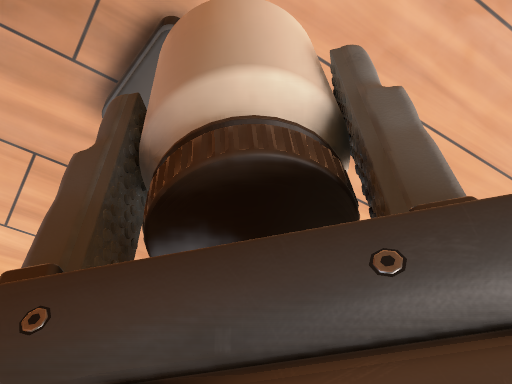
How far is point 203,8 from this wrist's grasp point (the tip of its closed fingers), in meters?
0.032

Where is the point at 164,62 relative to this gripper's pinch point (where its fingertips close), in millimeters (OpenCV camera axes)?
(-22, -8, -11)

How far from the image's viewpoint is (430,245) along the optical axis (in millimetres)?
61

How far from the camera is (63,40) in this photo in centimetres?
31.0

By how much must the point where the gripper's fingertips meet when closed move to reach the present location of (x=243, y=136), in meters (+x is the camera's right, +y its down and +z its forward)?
(0.003, 0.019, -0.053)

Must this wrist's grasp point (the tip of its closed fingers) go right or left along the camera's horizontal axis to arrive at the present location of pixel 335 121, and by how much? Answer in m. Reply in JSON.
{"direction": "right", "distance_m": 0.026}

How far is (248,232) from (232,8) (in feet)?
0.254

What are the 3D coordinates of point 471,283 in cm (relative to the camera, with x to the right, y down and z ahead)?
(2.6, 1.1, 5.5)

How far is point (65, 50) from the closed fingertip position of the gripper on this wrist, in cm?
21.7

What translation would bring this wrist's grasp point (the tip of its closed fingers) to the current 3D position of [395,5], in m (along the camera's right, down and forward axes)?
(0.101, -0.097, 0.163)

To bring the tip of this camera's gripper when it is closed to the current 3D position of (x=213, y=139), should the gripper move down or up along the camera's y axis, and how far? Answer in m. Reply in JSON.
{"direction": "down", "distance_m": 0.020}

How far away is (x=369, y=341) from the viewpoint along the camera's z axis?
53mm

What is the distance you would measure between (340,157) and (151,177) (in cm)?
5.0

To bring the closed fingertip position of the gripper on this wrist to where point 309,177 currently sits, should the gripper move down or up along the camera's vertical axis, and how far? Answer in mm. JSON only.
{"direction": "down", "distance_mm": 28}

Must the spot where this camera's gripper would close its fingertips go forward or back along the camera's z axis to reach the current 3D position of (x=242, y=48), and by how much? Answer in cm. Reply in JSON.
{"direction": "back", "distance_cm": 3.0}

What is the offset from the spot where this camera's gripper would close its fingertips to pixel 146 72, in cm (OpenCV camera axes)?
(-7.3, -5.4, 17.6)

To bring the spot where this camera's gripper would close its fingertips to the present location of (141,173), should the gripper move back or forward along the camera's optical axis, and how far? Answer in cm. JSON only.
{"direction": "back", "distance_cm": 2.2}

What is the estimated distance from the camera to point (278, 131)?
0.099 meters

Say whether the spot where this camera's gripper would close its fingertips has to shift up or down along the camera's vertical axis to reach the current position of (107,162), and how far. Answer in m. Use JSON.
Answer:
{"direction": "down", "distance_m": 0.023}
